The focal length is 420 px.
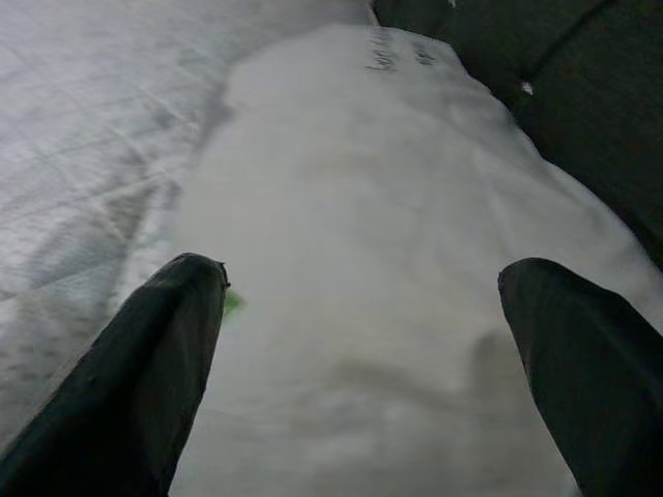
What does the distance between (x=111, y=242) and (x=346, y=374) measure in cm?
34.8

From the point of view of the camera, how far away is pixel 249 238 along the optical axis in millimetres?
261

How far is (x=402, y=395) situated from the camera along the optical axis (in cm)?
19.4

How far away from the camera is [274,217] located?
10.39 inches

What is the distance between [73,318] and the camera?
371mm

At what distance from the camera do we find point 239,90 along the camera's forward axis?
0.437 metres

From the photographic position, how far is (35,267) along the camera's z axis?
40.4 centimetres

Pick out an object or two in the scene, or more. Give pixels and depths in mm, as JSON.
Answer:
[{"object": "white pillow", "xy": [384, 237], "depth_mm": 234}]

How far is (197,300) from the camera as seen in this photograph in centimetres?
8.1

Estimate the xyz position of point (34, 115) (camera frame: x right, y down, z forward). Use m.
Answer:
(-0.416, -0.181, 0.590)

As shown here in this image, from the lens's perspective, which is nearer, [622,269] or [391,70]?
[622,269]

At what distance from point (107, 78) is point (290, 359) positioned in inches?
27.19

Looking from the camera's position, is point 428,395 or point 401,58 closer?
point 428,395

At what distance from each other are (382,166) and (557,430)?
0.686 ft

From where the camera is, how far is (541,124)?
0.374 meters

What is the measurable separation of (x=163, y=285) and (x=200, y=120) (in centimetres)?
62.3

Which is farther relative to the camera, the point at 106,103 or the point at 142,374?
the point at 106,103

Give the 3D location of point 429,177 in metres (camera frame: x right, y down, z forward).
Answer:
(0.060, -0.042, 0.262)
